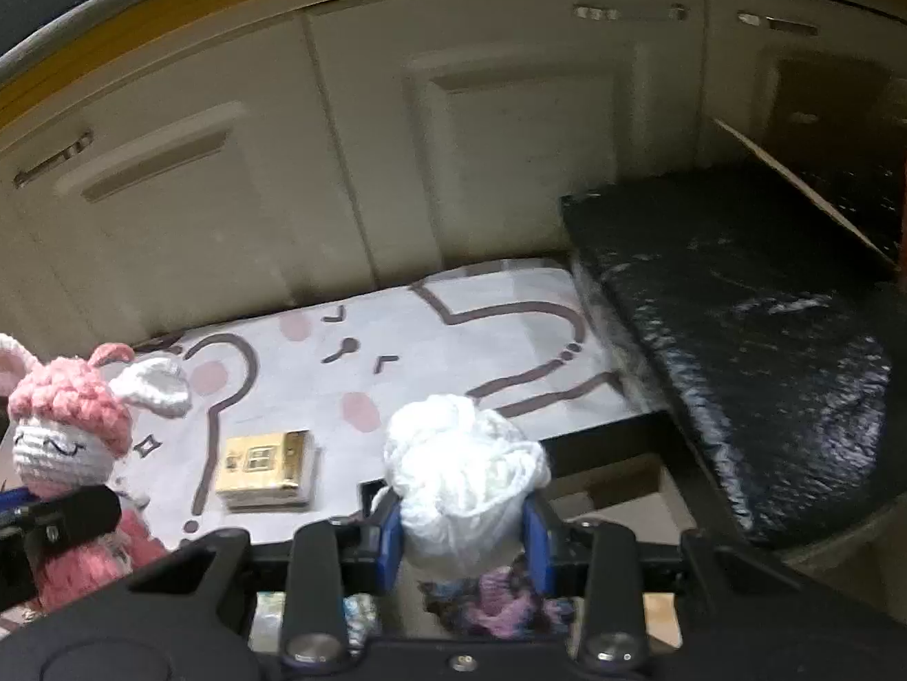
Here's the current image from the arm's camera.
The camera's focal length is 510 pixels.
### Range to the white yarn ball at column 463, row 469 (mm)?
That's 129 mm.

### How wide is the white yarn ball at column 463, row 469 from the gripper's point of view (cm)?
Approximately 3.9 cm.

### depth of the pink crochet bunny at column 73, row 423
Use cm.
Roughly 14.5 cm from the viewpoint.

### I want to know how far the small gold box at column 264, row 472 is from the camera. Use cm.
Estimated at 35.4 cm.

